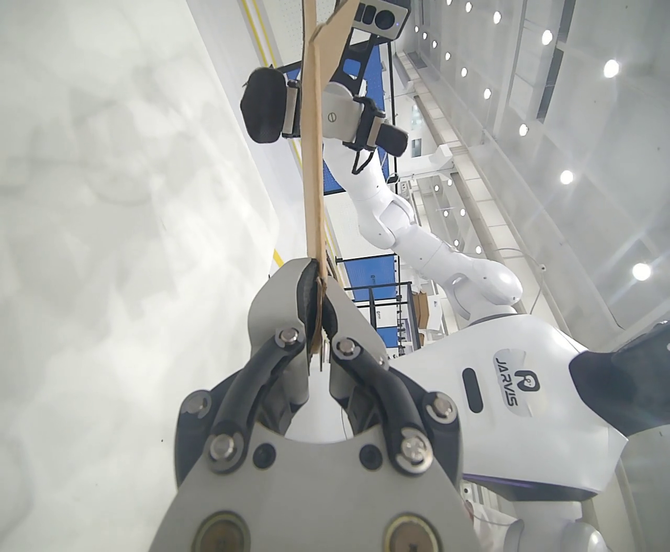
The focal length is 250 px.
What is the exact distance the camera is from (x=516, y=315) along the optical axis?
45.4 cm

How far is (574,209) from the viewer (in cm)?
315.1

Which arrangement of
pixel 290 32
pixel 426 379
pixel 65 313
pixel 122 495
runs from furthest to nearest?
pixel 290 32 > pixel 426 379 > pixel 122 495 > pixel 65 313

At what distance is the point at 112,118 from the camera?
25.5cm

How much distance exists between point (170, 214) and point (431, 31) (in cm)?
773.0

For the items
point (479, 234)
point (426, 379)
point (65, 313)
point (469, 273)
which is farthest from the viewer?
point (479, 234)

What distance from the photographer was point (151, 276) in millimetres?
295

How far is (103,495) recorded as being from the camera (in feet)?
0.67

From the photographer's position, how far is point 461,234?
5402 mm

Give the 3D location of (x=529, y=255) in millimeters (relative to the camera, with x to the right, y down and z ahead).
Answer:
(3507, -419, 4055)

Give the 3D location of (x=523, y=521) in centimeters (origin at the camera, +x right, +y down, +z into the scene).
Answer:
(31.1, 37.1, 33.9)

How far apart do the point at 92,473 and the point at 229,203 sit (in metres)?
0.43

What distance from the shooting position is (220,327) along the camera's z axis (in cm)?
41.9

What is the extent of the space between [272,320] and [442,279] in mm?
560

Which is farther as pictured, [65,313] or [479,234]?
[479,234]

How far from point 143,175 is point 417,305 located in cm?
209.2

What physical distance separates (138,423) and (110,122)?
1.068 ft

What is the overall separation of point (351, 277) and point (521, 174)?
3.32m

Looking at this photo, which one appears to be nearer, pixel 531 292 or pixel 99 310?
pixel 99 310

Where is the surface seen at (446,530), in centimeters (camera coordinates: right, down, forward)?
(2.5, 4.9, 4.5)

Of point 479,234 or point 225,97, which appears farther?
point 479,234

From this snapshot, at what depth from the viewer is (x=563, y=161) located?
3.19 m

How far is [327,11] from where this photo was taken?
1946 mm
